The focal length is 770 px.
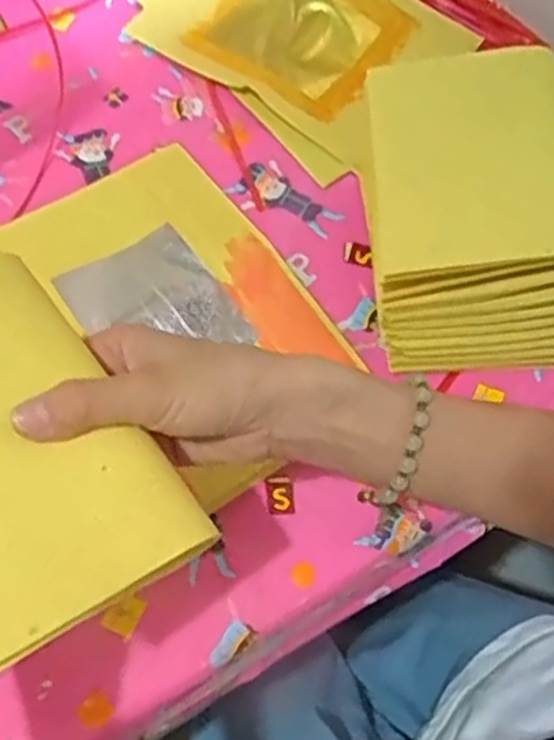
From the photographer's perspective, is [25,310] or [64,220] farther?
[64,220]

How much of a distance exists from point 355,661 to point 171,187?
0.421 m

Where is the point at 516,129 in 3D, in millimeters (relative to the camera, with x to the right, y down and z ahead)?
(144, -145, 480)

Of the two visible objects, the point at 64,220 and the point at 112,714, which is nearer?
the point at 112,714

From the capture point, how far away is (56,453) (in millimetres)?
313

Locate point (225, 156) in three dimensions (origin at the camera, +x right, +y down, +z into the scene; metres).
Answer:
(-0.036, -0.150, 0.552)

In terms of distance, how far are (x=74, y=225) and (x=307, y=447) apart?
242mm

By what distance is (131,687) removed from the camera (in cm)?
38.2

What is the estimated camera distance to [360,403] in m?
0.348

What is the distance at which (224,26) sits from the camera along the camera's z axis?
59.7 cm

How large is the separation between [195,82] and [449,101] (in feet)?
0.640

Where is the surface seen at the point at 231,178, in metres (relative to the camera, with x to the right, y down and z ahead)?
(-0.032, -0.132, 0.541)

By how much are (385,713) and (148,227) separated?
16.84 inches

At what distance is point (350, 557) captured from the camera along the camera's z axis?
426 mm

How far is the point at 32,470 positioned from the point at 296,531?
172 mm

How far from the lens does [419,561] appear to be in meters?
0.476

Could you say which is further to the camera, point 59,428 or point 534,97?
point 534,97

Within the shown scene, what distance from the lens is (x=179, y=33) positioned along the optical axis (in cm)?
60.1

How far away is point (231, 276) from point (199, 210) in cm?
5.7

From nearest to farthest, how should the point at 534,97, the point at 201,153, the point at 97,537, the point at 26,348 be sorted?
the point at 97,537 < the point at 26,348 < the point at 534,97 < the point at 201,153

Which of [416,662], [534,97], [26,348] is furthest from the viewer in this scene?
[416,662]

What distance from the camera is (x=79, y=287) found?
0.474 metres

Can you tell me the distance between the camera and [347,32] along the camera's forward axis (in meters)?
0.605
